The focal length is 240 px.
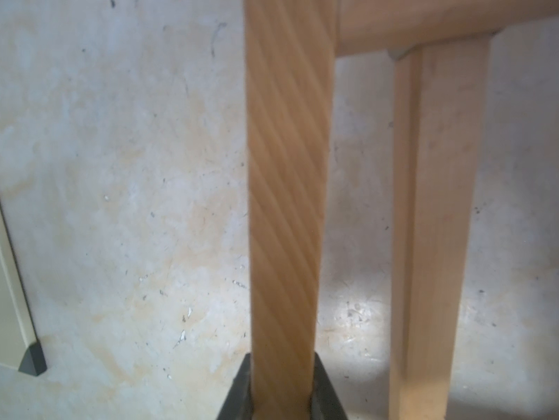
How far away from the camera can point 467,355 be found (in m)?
0.110

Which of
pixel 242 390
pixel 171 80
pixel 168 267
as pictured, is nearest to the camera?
pixel 242 390

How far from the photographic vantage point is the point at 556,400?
0.328ft

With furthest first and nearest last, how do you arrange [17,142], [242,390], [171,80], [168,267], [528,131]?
[17,142], [168,267], [171,80], [528,131], [242,390]

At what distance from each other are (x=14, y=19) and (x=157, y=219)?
0.584 feet

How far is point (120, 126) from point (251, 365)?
17.1 centimetres

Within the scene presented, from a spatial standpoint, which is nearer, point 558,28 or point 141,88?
point 558,28

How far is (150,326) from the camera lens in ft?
0.602

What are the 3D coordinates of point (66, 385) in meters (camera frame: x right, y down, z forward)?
(-0.220, 0.168, 0.236)

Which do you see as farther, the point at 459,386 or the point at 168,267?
the point at 168,267

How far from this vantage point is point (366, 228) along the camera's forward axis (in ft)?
0.390

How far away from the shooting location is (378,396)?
0.127 m

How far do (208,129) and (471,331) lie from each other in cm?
17.0

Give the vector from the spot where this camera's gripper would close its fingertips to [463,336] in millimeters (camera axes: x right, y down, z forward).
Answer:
(88, 2, 18)

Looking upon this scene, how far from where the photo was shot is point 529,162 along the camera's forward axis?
0.311 ft

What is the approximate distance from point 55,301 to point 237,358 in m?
0.193

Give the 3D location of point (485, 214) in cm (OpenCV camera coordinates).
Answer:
(9.1, 0.2, 10.2)

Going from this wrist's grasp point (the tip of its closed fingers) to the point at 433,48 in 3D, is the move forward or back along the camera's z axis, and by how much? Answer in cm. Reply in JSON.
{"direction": "back", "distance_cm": 2.7}

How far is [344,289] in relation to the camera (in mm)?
127

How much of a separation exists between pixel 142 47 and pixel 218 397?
0.746 feet

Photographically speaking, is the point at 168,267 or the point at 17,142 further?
the point at 17,142

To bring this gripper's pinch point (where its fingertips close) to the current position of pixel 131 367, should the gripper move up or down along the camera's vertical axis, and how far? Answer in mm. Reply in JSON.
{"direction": "down", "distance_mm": 71}

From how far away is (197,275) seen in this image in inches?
6.32

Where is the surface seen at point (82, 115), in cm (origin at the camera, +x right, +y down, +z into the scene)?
(-14.3, -6.4, 17.7)

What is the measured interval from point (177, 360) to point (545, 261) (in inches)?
8.94

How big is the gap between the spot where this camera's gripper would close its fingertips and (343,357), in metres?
0.058

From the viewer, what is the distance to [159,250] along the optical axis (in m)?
0.169
